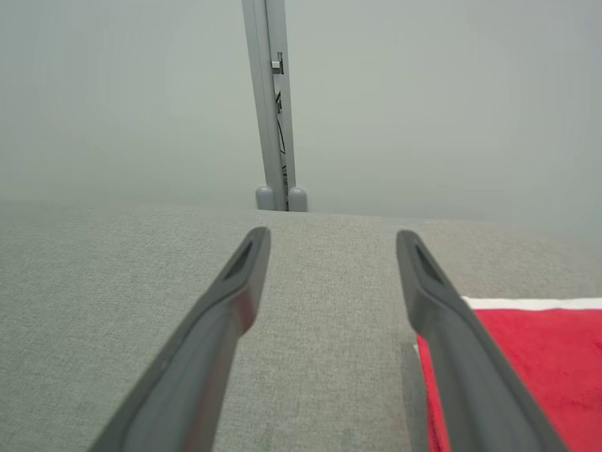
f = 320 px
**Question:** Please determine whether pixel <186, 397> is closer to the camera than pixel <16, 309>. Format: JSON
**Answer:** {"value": true}

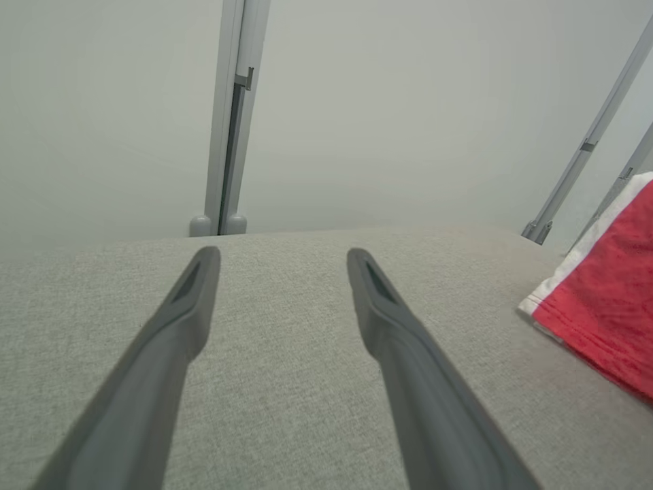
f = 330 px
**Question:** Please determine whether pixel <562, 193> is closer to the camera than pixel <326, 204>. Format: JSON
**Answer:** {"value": false}

